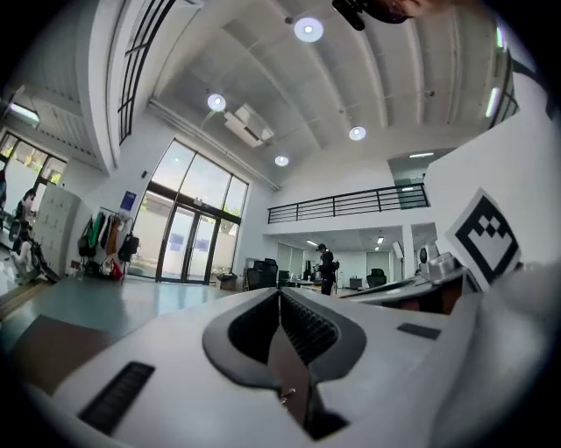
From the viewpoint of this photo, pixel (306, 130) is four hundred fifty-seven centimetres away.
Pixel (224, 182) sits four hundred ninety-three centimetres from the camera.
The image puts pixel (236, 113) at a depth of three hundred thirty centimetres.
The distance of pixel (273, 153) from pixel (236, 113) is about two hundred fifty-eight centimetres.
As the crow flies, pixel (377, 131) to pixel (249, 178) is five hundred seventy-eight centimetres.
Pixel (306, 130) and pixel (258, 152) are two hundred thirty-three centimetres apart.
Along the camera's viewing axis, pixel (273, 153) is five hundred sixty-four centimetres out.
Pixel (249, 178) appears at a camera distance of five hundred sixty-one centimetres.
